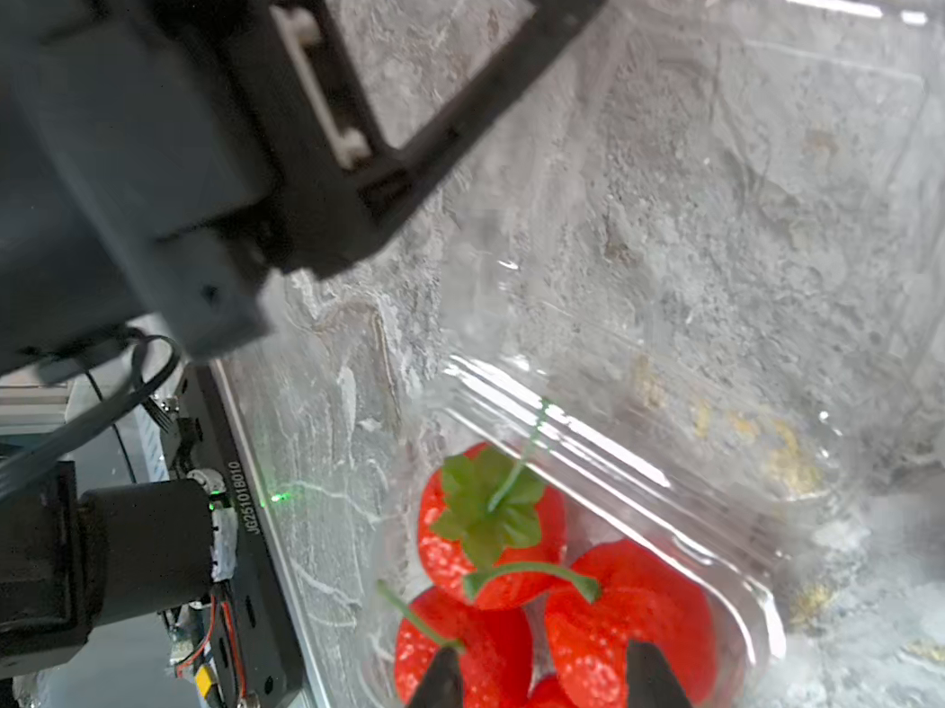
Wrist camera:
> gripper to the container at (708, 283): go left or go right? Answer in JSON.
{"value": "right"}
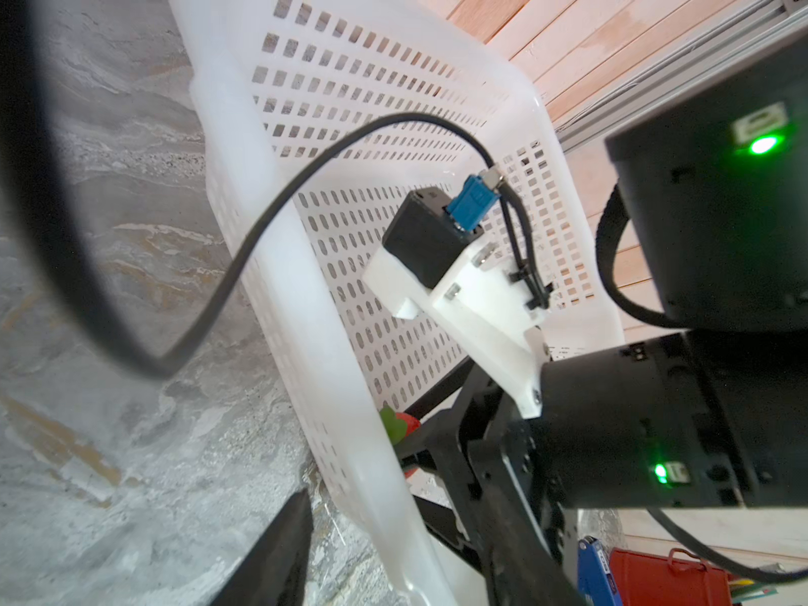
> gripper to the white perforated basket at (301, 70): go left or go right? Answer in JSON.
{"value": "left"}
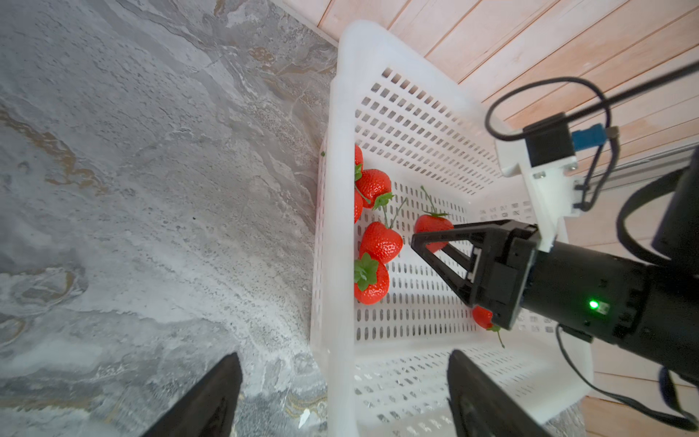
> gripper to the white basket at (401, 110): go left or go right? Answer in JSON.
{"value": "right"}
